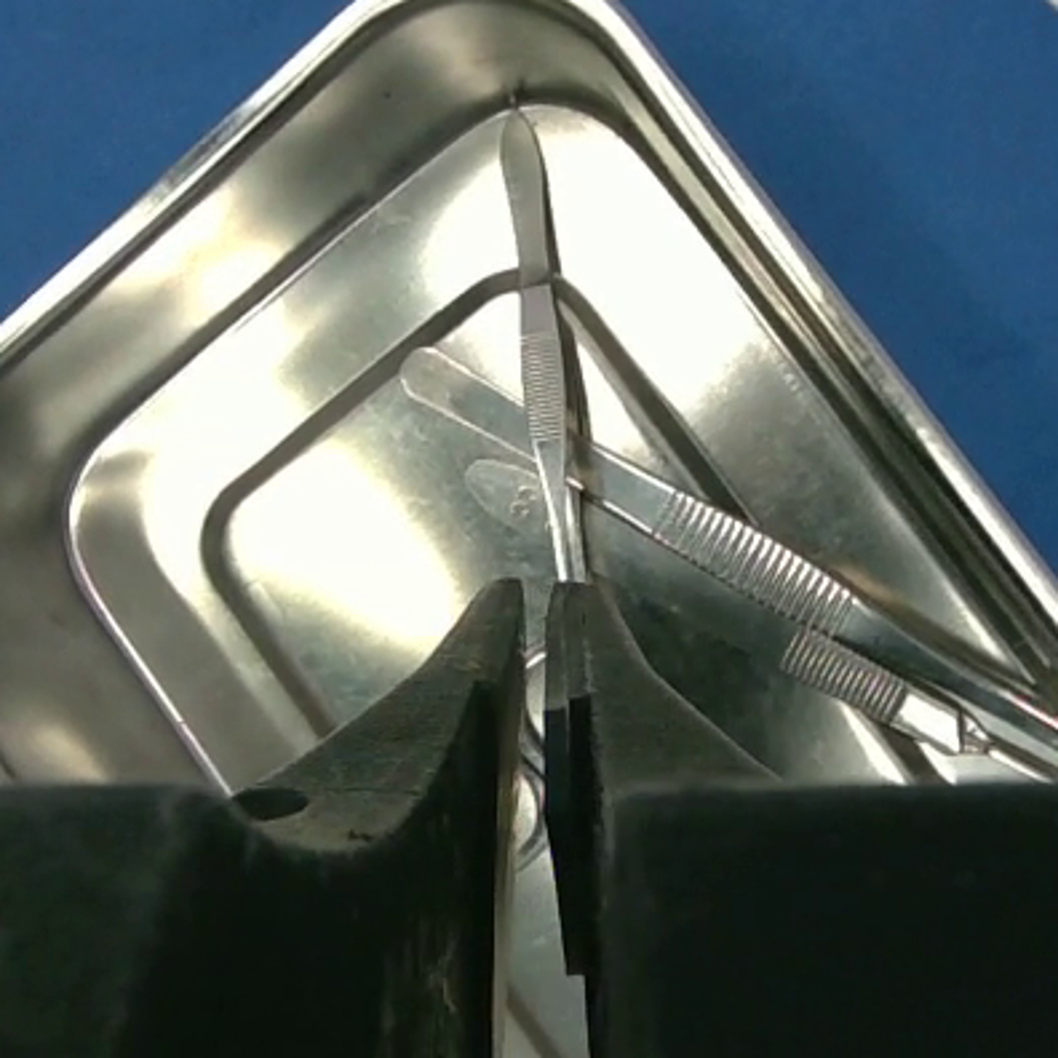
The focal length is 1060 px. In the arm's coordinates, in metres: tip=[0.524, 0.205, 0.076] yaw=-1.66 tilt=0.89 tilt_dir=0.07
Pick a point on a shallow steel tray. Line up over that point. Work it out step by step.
Shallow steel tray: at (169, 530)
Spot straight below the gripper: (594, 567)
Offset right in the picture ≈ -0.087 m
Offset up in the picture ≈ 0.006 m
Picture right, in the arm's axes = (cos(yaw), sin(yaw)) = (cos(-1.66), sin(-1.66)) = (-0.089, -0.996)
Picture up, in the arm's axes = (-sin(yaw), cos(yaw)) = (0.996, -0.089)
Move = offset right · picture right + offset up · picture up = -0.087 · (-0.089, -0.996) + 0.006 · (0.996, -0.089) = (0.014, 0.086) m
New position = tip + move = (0.524, 0.205) + (0.014, 0.086) = (0.538, 0.291) m
Length of the move = √(0.014² + 0.086²) = 0.087 m
Lined up already (within 0.02 m)? 0.087 ≥ 0.02, so no
